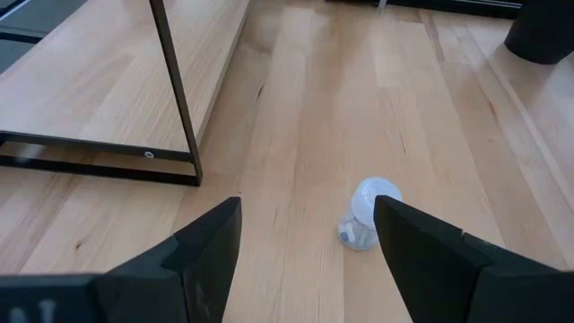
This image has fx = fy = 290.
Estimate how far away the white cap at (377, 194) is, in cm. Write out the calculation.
True size ≈ 3.6 cm
Opposite edges: (355, 218), (390, 182)
Apparent size = √((390 - 355)² + (218 - 182)²) = 50 px
Distance = focal length × true size / apparent size = 290 × 3.6 / 50 = 20.9 cm
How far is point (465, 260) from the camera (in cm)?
6.3
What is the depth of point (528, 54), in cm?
43.6
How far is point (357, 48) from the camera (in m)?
0.426
